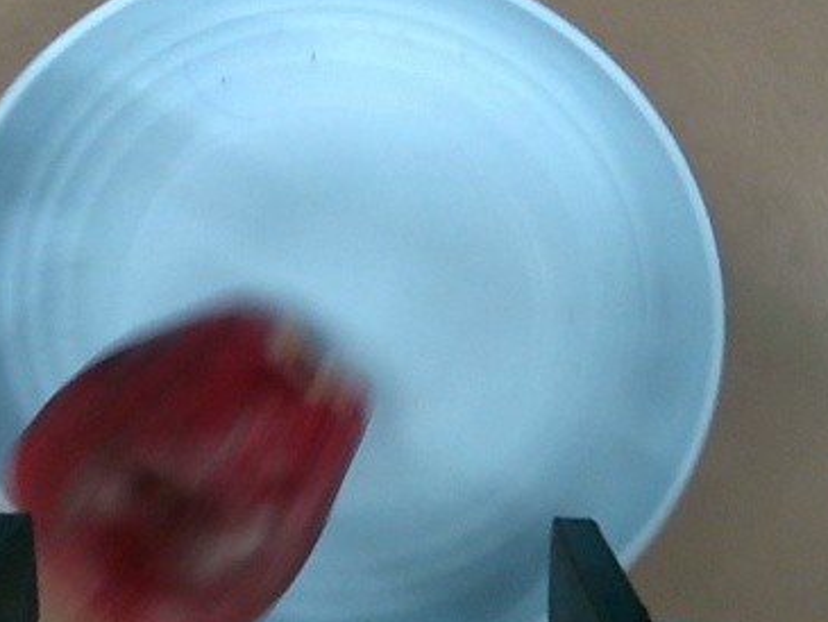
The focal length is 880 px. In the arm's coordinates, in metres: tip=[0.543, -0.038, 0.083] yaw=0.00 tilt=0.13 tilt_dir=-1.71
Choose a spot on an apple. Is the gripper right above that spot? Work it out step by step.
Apple: pixel (196, 482)
Going straight down, the gripper lands at: (302, 496)
Error right in the picture ≈ -0.021 m
Error up in the picture ≈ 0.007 m
Picture right, in the arm's axes = (cos(yaw), sin(yaw)) = (cos(0.00), sin(0.00)) = (1.000, 0.000)
Picture up, in the arm's axes = (-sin(yaw), cos(yaw)) = (0.000, 1.000)
Move = error right × picture right + error up × picture up = -0.021 × (1.000, 0.000) + 0.007 × (0.000, 1.000) = (-0.021, 0.007) m
Target = tip + move = (0.543, -0.038) + (-0.021, 0.007) = (0.522, -0.031) m
Distance to move = √((-0.021)² + 0.007²) = 0.022 m
Lined up (within 0.02 m)? 0.022 ≥ 0.02, so no
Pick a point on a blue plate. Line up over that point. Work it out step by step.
Blue plate: pixel (522, 205)
Going straight down, the gripper lands at: (302, 496)
Error right in the picture ≈ 0.057 m
Error up in the picture ≈ 0.053 m
Picture right, in the arm's axes = (cos(yaw), sin(yaw)) = (cos(0.00), sin(0.00)) = (1.000, 0.000)
Picture up, in the arm's axes = (-sin(yaw), cos(yaw)) = (0.000, 1.000)
Move = error right × picture right + error up × picture up = 0.057 × (1.000, 0.000) + 0.053 × (0.000, 1.000) = (0.057, 0.053) m
Target = tip + move = (0.543, -0.038) + (0.057, 0.053) = (0.600, 0.015) m
Distance to move = √(0.057² + 0.053²) = 0.078 m
Lined up already (within 0.02 m)? 0.078 ≥ 0.02, so no
